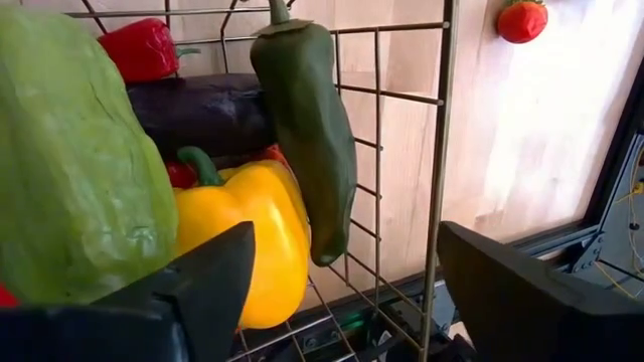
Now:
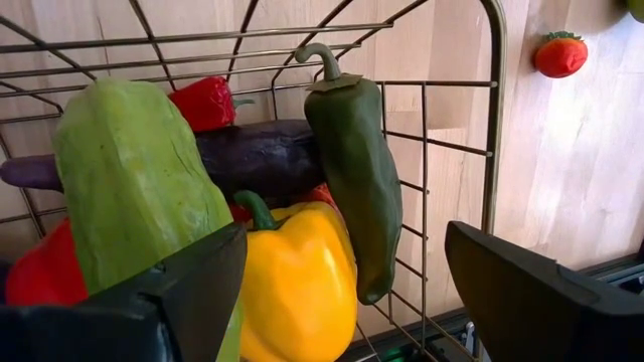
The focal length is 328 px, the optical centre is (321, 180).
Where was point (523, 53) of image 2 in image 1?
[487, 16]
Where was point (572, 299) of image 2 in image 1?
on the gripper
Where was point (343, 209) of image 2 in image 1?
[294, 167]
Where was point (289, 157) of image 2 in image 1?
[237, 112]
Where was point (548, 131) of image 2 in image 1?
[508, 99]
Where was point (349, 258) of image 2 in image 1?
[301, 219]
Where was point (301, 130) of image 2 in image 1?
[252, 84]
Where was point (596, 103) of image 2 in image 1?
[554, 72]
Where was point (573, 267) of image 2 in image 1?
[525, 234]
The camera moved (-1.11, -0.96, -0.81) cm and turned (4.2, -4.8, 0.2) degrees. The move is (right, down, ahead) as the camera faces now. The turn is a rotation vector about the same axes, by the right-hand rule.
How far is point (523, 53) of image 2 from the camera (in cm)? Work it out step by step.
Match in image 1: (487, 16)
Lens distortion: small
Corrected for the turn = (487, 16) rotated by (-4.2, 4.8, -0.2) degrees = (516, 38)
Disparity in y = 38 - 53 = -15 px
Pixels from centre = 38 - 180 = -142 px
Depth = (focal length × move down - pixels from centre × move ahead) / disparity = (328 × (-0.96) - (-142) × (-0.81)) / (-15) = (-314.88 - 115.02) / (-15) = -429.9 / (-15) = 28.7 cm
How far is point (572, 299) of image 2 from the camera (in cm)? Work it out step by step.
Match in image 1: it moves with the camera, so can't triangulate
Depth ≈ 6.2 cm
